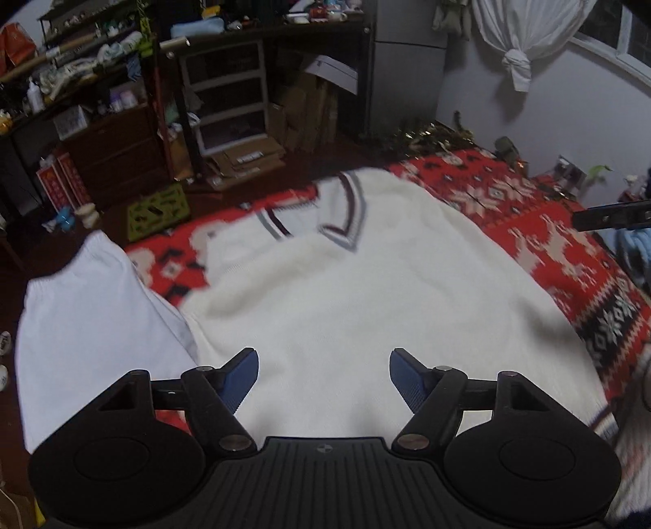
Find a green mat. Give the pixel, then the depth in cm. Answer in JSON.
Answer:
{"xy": [159, 212], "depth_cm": 117.2}

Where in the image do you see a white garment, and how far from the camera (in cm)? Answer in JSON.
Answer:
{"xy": [94, 326], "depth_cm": 26.7}

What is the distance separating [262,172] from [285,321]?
1281 millimetres

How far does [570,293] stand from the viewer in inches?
13.48

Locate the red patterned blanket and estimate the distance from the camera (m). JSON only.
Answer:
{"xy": [549, 252], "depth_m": 0.393}

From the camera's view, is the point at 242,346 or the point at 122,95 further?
the point at 122,95

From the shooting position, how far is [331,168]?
1.429 meters

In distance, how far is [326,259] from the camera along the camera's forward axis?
14.52 inches

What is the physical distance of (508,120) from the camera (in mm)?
1229

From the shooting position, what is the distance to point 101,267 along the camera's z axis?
0.317 metres

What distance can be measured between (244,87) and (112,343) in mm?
1645

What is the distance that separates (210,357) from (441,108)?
200.1 centimetres

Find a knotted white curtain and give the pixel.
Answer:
(525, 45)

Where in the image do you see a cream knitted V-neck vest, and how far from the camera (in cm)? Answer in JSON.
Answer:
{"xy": [346, 301], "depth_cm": 33.0}

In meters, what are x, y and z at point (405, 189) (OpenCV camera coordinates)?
(0.123, -0.144, 0.437)

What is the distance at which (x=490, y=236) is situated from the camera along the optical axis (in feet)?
1.357

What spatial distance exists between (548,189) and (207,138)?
1.850 metres

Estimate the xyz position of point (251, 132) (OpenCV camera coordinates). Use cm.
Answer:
(-44.6, -91.1, 162.4)

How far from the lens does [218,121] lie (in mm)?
1477

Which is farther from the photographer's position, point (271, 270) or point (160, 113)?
point (160, 113)

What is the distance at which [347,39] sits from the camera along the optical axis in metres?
1.173

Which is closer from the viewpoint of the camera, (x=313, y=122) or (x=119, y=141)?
(x=119, y=141)
